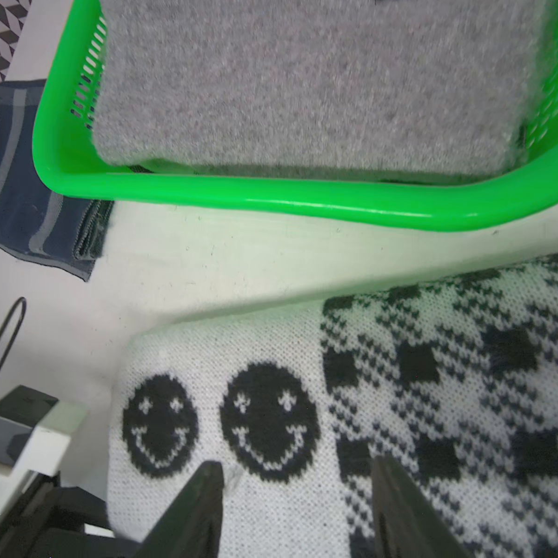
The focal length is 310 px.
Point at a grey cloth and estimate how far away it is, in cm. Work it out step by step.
Position in the image: (256, 84)
Edge pixels: (101, 88), (539, 88)
Apparent span = 539 − 101 = 438 px
Physical span ≈ 27.5 cm
Distance from the camera = focal length × physical span ÷ apparent span = 310 × 27.5 ÷ 438 = 19.5 cm
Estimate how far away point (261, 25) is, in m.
0.194
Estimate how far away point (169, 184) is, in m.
0.184
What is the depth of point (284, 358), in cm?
19.3
